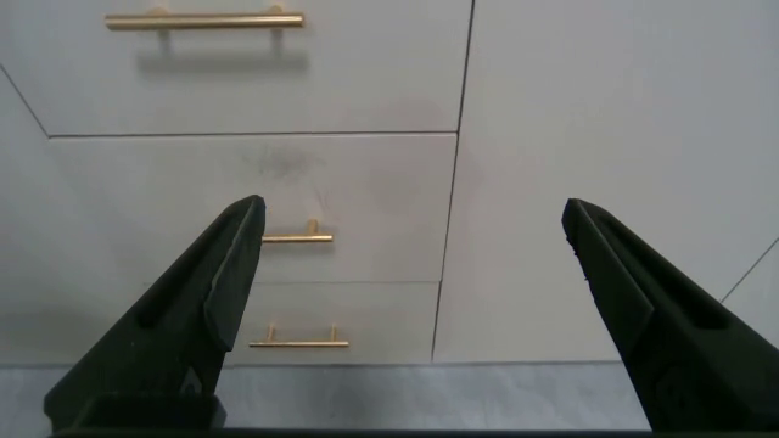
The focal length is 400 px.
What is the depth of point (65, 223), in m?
0.45
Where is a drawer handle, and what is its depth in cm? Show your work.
Location: (158, 20)
Edge pixels: (105, 19), (303, 17)
Apparent size = √((303 - 105)² + (19 - 17)²) = 198 px
Real size ≈ 14.2 cm
Distance from the camera = focal length · real size / apparent size = 400 · 14.2 / 198 = 28.7 cm
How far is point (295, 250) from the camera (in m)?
0.49
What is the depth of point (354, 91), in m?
0.35
